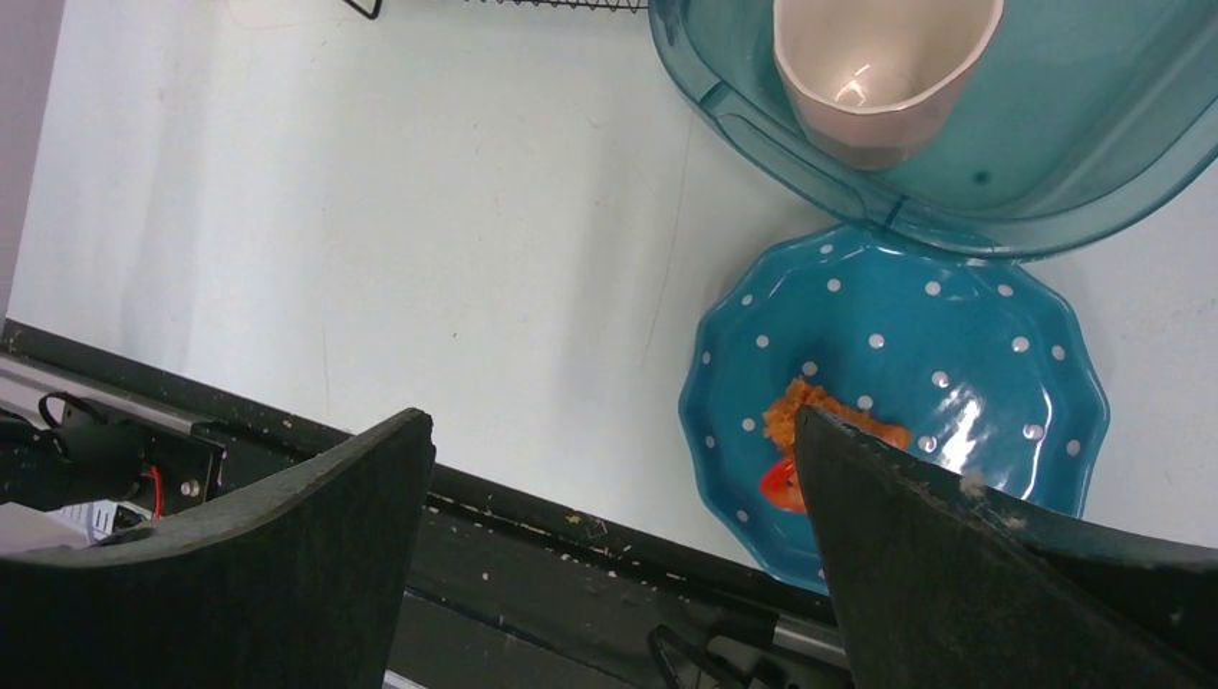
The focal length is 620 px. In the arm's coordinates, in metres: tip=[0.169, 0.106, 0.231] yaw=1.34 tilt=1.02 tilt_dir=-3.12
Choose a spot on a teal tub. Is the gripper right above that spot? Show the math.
Teal tub: at (1093, 129)
Where the gripper would land: (753, 406)
Offset right in the picture ≈ 0.168 m
Offset up in the picture ≈ 0.136 m
Picture right, in the arm's axes = (cos(yaw), sin(yaw)) = (cos(1.34), sin(1.34)) = (0.229, 0.973)
Picture up, in the arm's axes = (-sin(yaw), cos(yaw)) = (-0.973, 0.229)
Move = offset right × picture right + offset up × picture up = 0.168 × (0.229, 0.973) + 0.136 × (-0.973, 0.229) = (-0.094, 0.195) m
Target = tip + move = (0.169, 0.106) + (-0.094, 0.195) = (0.075, 0.301) m
Length of the move = √((-0.094)² + 0.195²) = 0.216 m
Lined up (within 0.02 m)? 0.216 ≥ 0.02, so no
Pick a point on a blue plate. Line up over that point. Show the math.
Blue plate: at (919, 346)
Where the gripper would land: (753, 406)
Offset right in the picture ≈ 0.086 m
Offset up in the picture ≈ 0.032 m
Picture right, in the arm's axes = (cos(yaw), sin(yaw)) = (cos(1.34), sin(1.34)) = (0.229, 0.973)
Picture up, in the arm's axes = (-sin(yaw), cos(yaw)) = (-0.973, 0.229)
Move = offset right × picture right + offset up × picture up = 0.086 × (0.229, 0.973) + 0.032 × (-0.973, 0.229) = (-0.011, 0.091) m
Target = tip + move = (0.169, 0.106) + (-0.011, 0.091) = (0.158, 0.197) m
Length of the move = √((-0.011)² + 0.091²) = 0.092 m
Lined up to begin with (within 0.02 m)? 0.092 ≥ 0.02, so no
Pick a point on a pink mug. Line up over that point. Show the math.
Pink mug: at (882, 59)
Where the gripper would land: (753, 406)
Offset right in the picture ≈ 0.073 m
Offset up in the picture ≈ 0.179 m
Picture right, in the arm's axes = (cos(yaw), sin(yaw)) = (cos(1.34), sin(1.34)) = (0.229, 0.973)
Picture up, in the arm's axes = (-sin(yaw), cos(yaw)) = (-0.973, 0.229)
Move = offset right × picture right + offset up × picture up = 0.073 × (0.229, 0.973) + 0.179 × (-0.973, 0.229) = (-0.157, 0.112) m
Target = tip + move = (0.169, 0.106) + (-0.157, 0.112) = (0.012, 0.218) m
Length of the move = √((-0.157)² + 0.112²) = 0.193 m
Lined up to begin with (within 0.02 m)? 0.193 ≥ 0.02, so no
